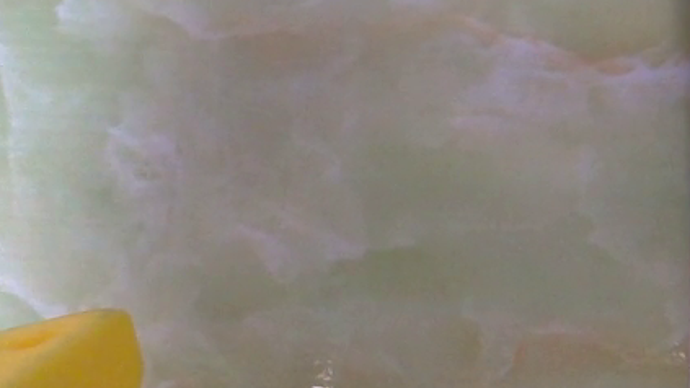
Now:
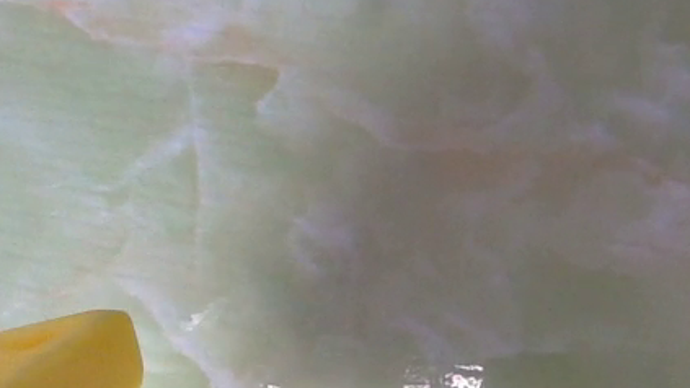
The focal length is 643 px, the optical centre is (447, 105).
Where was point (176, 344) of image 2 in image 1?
[4, 284]
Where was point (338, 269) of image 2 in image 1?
[163, 180]
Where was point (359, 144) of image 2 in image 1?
[168, 38]
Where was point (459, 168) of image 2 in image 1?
[276, 52]
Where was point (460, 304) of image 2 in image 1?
[297, 203]
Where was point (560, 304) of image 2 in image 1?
[404, 190]
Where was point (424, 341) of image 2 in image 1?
[264, 249]
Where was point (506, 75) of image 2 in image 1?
out of view
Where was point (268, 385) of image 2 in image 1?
hidden
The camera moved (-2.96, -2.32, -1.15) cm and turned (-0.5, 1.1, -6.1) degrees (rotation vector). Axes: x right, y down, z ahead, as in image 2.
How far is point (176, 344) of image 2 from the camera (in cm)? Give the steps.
In image 1: (4, 284)
Lens distortion: small
With the camera's turn undone = (4, 284) rotated by (0.5, -1.1, 6.1) degrees = (-30, 231)
Parallax in x = -30 - 176 = -206 px
Pixels from centre = -30 - 447 = -477 px
Depth = (focal length * move right - pixels from centre * move ahead) / parallax = (643 * (-2.96) - (-477) * (-1.15)) / (-206) = (-1903.28 - 548.55) / (-206) = -2451.83 / (-206) = 11.9 cm
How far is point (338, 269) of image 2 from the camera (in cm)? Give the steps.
In image 1: (163, 180)
Lens distortion: small
With the camera's turn undone = (163, 180) rotated by (0.5, -1.1, 6.1) degrees = (142, 143)
Parallax in x = 142 - 338 = -196 px
Pixels from centre = 142 - 447 = -305 px
Depth = (focal length * move right - pixels from centre * move ahead) / parallax = (643 * (-2.96) - (-305) * (-1.15)) / (-196) = (-1903.28 - 350.75) / (-196) = -2254.03 / (-196) = 11.5 cm
